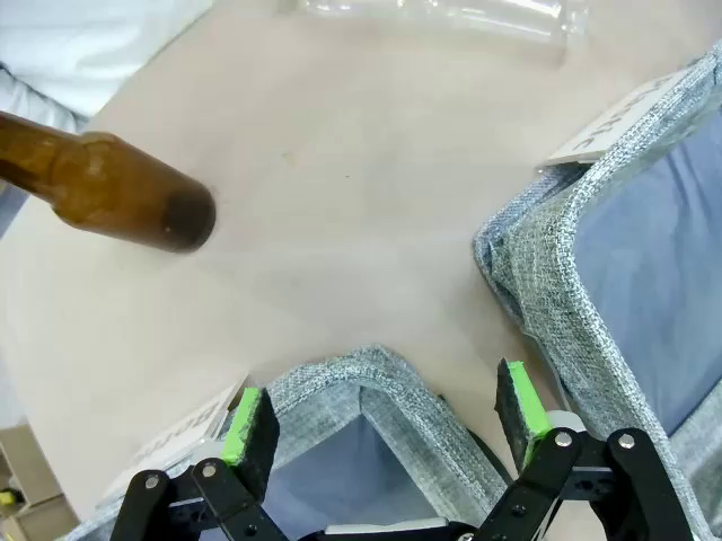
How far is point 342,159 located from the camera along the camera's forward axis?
0.265 meters

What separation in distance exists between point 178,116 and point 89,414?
0.848 ft

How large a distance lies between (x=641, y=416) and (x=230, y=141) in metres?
0.296

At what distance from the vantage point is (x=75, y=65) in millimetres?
280

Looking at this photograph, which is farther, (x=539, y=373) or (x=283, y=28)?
(x=283, y=28)

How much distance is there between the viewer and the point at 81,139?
0.508 feet

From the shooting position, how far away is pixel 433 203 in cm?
25.3

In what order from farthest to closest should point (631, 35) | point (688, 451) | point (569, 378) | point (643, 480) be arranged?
point (631, 35), point (688, 451), point (569, 378), point (643, 480)

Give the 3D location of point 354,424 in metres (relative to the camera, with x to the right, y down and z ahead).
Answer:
(-0.004, 0.091, 0.241)

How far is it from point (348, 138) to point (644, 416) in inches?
9.27

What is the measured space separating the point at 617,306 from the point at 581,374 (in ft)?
0.340

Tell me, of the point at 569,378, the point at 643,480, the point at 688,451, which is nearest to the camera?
the point at 643,480

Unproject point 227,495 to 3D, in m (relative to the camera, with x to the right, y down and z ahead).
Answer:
(-0.030, 0.050, 0.080)

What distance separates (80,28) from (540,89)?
1.272 ft

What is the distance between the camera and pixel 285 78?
27.8 centimetres

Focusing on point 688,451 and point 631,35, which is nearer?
point 688,451

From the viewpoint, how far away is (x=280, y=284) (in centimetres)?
26.2

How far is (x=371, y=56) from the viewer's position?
0.884 feet

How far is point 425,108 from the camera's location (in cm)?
25.9

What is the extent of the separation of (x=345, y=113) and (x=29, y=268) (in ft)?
1.083

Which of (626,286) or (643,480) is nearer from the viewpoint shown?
(643,480)

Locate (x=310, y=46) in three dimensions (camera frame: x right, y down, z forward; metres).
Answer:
(-0.039, -0.176, 0.278)

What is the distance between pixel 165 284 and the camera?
0.905 ft
